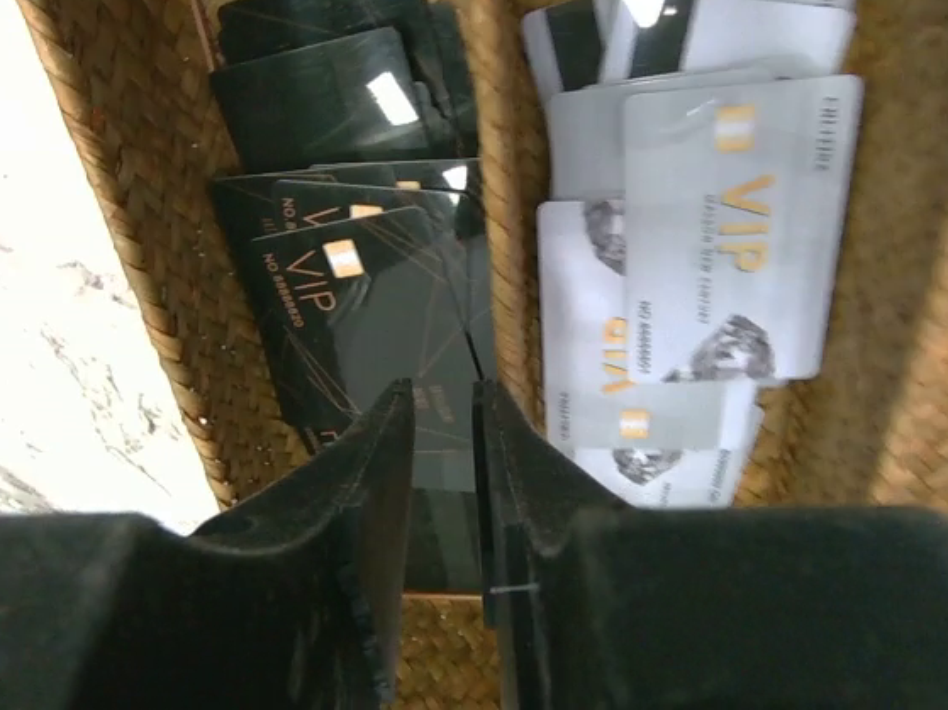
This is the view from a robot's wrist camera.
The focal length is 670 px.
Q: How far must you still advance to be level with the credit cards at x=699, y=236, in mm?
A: 46 mm
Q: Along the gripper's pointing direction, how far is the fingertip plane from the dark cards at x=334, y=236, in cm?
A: 5.3 cm
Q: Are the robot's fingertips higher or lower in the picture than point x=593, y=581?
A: Higher
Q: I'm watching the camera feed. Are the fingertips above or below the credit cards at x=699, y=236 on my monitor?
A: Below
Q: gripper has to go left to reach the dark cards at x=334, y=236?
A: Yep
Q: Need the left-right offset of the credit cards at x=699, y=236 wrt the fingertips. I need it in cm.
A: Right 6.5 cm
